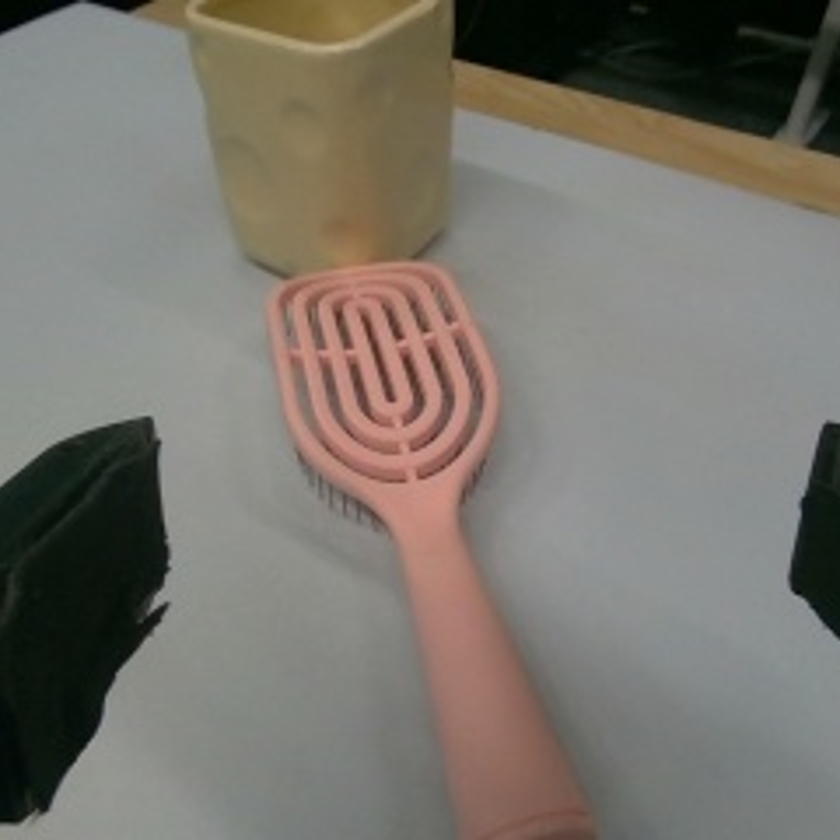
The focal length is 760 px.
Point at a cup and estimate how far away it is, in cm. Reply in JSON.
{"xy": [330, 131], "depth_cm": 27.1}
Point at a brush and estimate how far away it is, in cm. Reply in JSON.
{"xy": [397, 400], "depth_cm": 25.4}
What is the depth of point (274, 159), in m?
0.291
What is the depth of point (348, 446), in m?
0.242
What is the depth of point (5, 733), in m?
0.064
